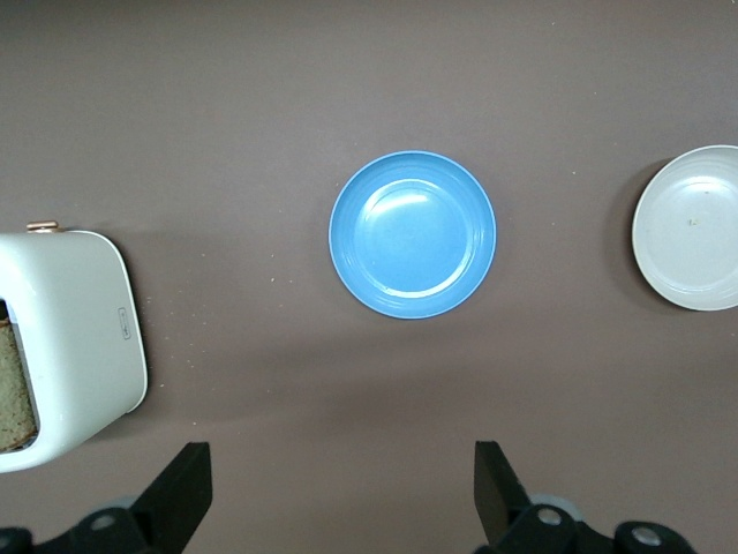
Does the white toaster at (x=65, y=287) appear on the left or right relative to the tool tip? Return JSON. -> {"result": "left"}
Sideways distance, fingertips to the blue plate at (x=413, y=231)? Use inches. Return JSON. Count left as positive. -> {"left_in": -2.3}
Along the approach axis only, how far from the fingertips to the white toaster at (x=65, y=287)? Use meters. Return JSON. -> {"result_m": 0.270}
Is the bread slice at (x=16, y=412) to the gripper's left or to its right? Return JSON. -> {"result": "left"}
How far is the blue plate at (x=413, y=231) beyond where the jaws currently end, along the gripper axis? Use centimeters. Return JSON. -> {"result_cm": 39.1}
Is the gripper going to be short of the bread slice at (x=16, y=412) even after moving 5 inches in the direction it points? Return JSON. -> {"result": true}
